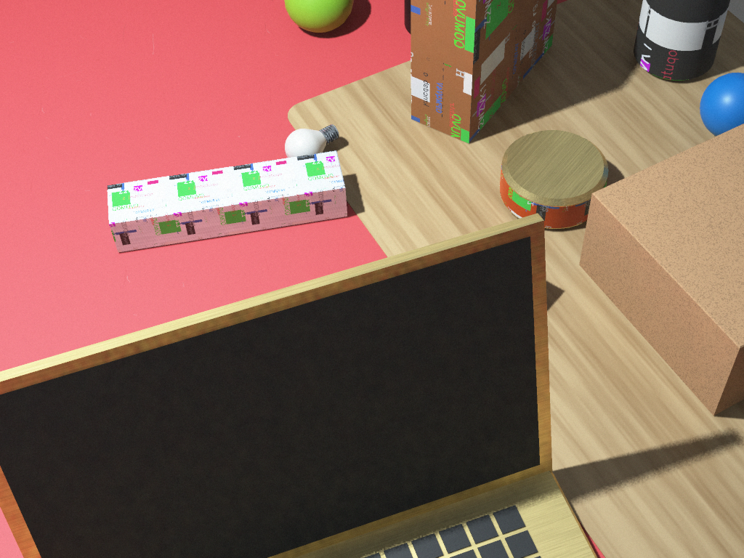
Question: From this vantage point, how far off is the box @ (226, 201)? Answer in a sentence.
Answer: The camera is 88.6cm from the box @ (226, 201).

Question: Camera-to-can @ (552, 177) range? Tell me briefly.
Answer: Depth: 89.3cm.

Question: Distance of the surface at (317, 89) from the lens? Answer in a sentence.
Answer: I'd estimate 102.0cm.

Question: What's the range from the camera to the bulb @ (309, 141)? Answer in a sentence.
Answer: I'd say 93.5cm.

